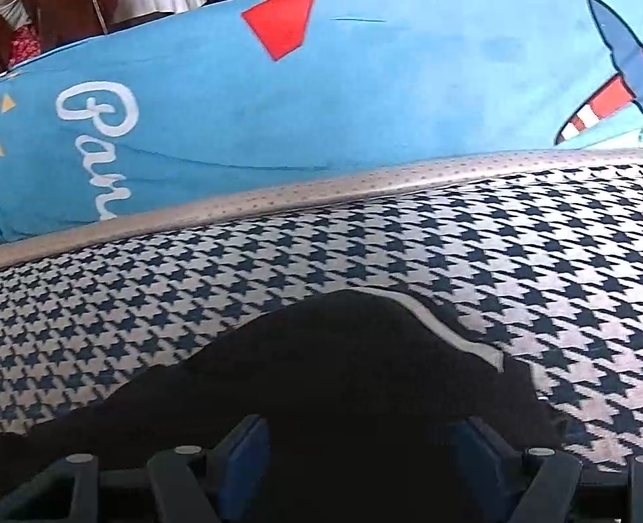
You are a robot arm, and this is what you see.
Q1. So how far away from us is the surface at x=522, y=272 in this picture?
A1. 0.274 m.

Q2. How far does the blue printed cover located at x=423, y=103 sit from the surface at x=348, y=71?
A2. 0.066 m.

Q3. More than 0.18 m between the camera and the blue printed cover located at x=423, y=103? Return a boolean.
A3. True

Q4. What depth does the camera see the surface at x=348, y=71 at?
A4. 0.379 m.

Q5. At what distance from the camera does the surface at x=403, y=62 appear?
A5. 0.373 m.

Q6. How far off is the surface at x=244, y=362 from whoever took this picture?
A6. 0.213 m.

